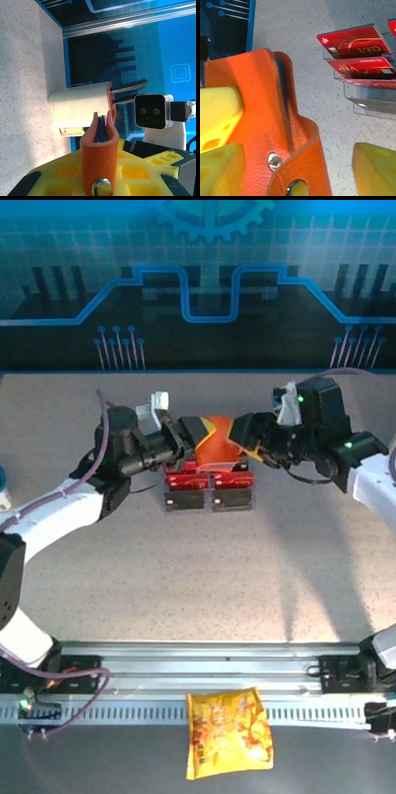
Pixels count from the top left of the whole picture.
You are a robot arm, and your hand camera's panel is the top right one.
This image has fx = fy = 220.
Which direction along each gripper axis, and how far, to get the fingertips on the card holder near (262, 121) (m)?
Answer: left by 0.017, up by 0.008, forward by 0.012
Is the credit cards near (356, 42) within a radius of 0.5 meters around the gripper fingertips? Write 1 for yes and 0 for no.
Answer: 1
